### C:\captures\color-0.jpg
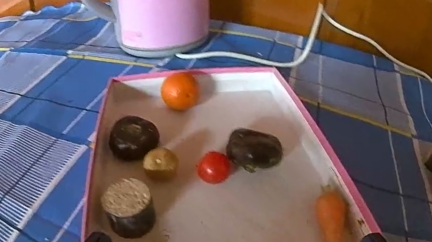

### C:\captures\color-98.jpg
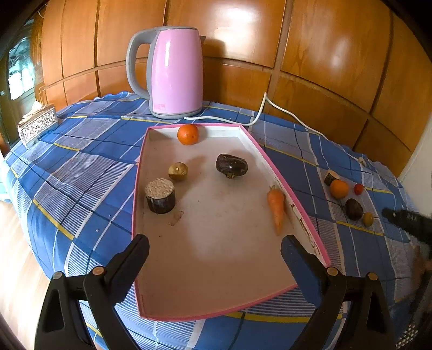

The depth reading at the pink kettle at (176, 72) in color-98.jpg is 30.1 cm.
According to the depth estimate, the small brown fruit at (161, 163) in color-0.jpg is 21.8 cm from the camera.
